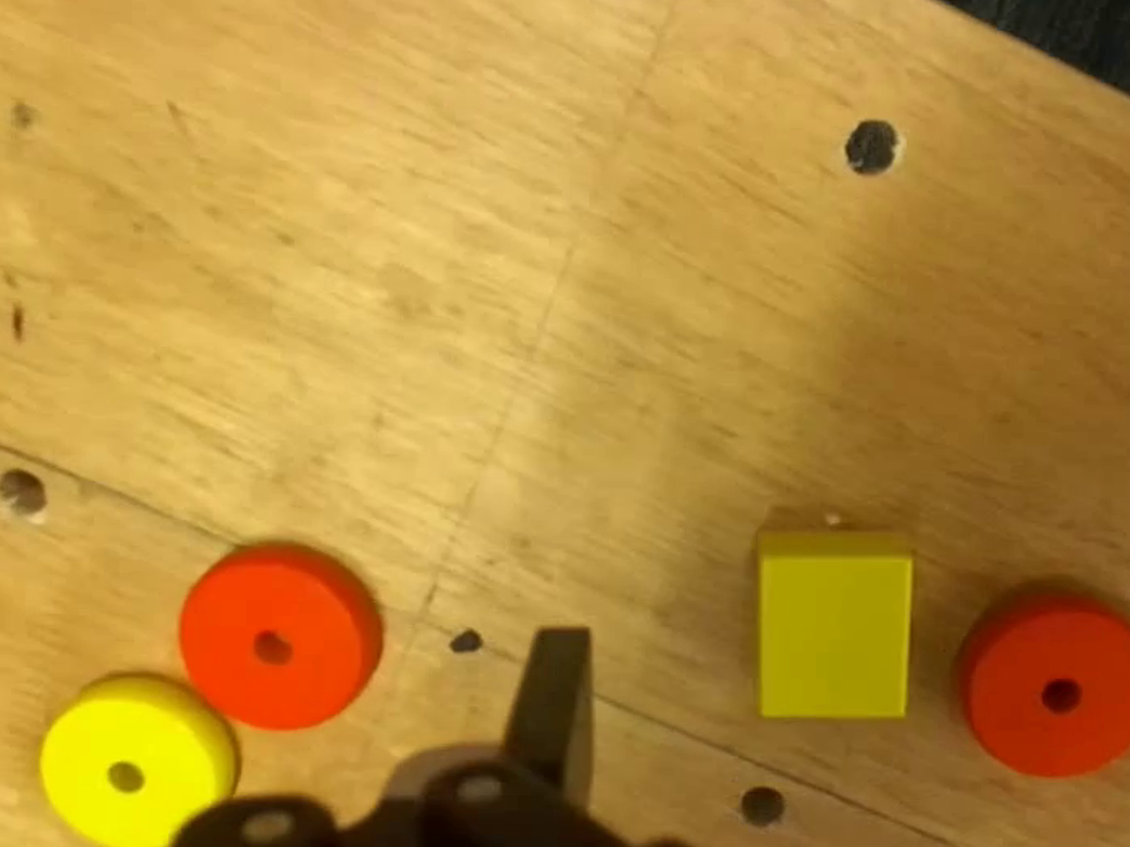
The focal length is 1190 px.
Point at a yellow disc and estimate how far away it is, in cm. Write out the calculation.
Location: (136, 755)
Edges: (72, 827), (199, 700)
Apparent size = √((199 - 72)² + (827 - 700)²) = 180 px
True size ≈ 3.8 cm
Distance = focal length · true size / apparent size = 1190 · 3.8 / 180 = 25.1 cm
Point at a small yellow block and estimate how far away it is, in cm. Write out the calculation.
Location: (834, 572)
Edges: (835, 530), (835, 718)
Apparent size = 718 - 530 = 188 px
True size ≈ 3.5 cm
Distance = focal length · true size / apparent size = 1190 · 3.5 / 188 = 22.2 cm
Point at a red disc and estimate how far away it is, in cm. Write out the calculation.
Location: (279, 612)
Edges: (189, 592), (366, 680)
Apparent size = √((366 - 189)² + (680 - 592)²) = 198 px
True size ≈ 3.7 cm
Distance = focal length · true size / apparent size = 1190 · 3.7 / 198 = 22.2 cm
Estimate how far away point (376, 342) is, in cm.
21.8
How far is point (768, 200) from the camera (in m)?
0.208
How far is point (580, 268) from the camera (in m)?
0.212
